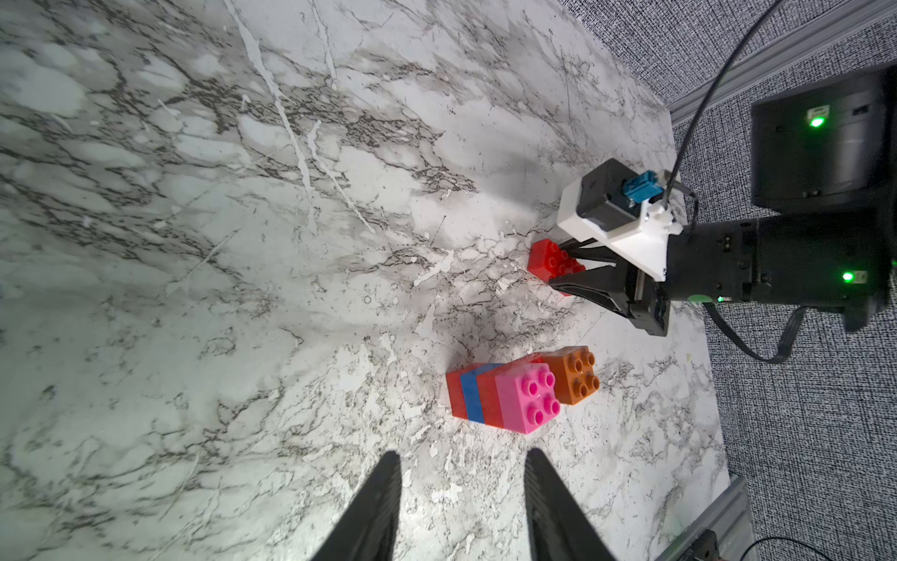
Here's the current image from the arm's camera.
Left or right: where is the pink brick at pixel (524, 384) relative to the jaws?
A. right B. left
A
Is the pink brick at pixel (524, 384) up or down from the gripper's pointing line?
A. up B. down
B
